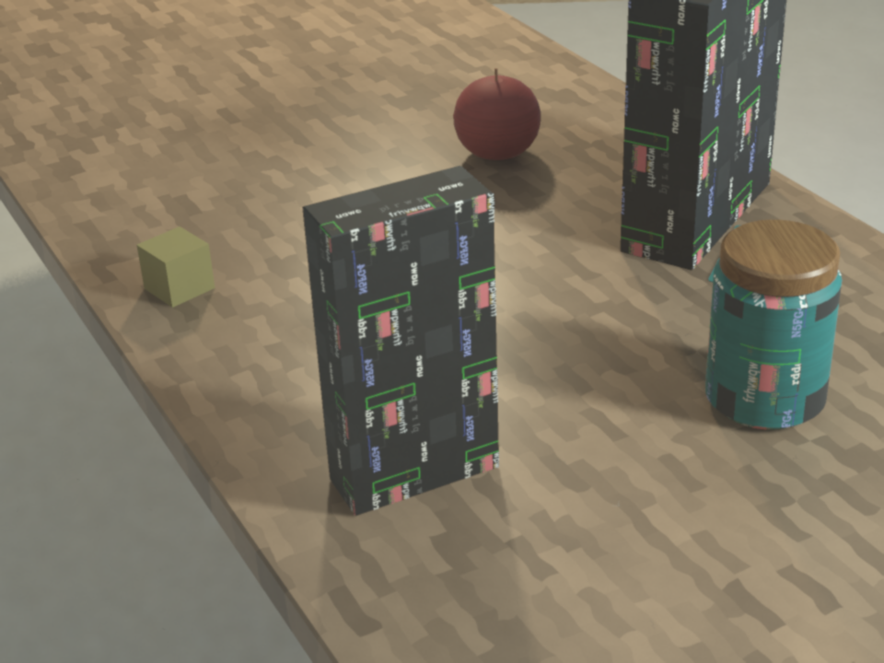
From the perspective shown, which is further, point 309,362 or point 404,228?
point 309,362

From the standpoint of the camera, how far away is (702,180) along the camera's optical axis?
102.9 cm

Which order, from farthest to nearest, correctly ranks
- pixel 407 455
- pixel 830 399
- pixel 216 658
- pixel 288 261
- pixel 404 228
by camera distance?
pixel 216 658 > pixel 288 261 > pixel 830 399 > pixel 407 455 > pixel 404 228

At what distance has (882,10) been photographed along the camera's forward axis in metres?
3.173

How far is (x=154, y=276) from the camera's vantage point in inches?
41.29

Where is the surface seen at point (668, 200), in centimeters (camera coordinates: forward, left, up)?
(104.2, -15.9, 9.2)

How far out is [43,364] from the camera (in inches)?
84.94

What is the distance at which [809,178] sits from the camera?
254.9 cm

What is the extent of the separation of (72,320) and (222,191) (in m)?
1.134

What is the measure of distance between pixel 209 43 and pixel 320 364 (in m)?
0.713

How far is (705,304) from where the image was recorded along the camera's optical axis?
3.360 feet

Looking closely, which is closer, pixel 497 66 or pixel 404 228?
pixel 404 228

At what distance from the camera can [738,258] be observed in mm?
859

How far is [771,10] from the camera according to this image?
1.060 m

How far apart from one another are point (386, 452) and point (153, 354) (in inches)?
9.26

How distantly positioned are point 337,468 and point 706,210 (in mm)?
358

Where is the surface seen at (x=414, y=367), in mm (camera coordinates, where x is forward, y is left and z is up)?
(815, 15, -20)
